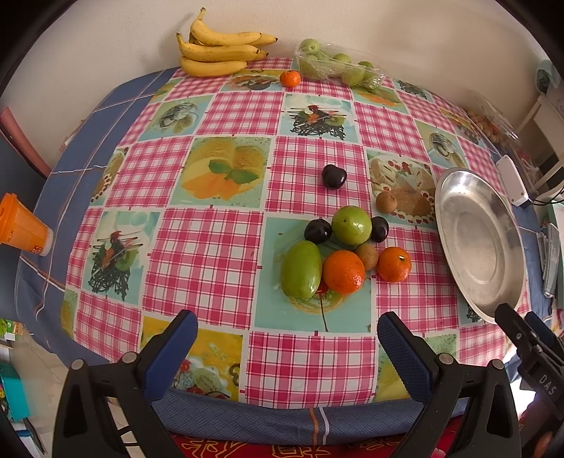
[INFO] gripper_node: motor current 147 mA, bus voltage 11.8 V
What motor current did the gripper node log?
The gripper node logged a motor current of 147 mA.

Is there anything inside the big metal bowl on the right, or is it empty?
The metal bowl is empty.

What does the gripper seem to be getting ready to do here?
It seems to be getting ready to pick up fruit from the table.

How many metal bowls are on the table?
One

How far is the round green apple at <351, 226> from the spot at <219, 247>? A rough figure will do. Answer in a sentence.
It comes to 13 cm.

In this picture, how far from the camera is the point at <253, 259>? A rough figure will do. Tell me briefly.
About 21 cm.

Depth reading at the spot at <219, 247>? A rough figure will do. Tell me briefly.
22 cm or so.

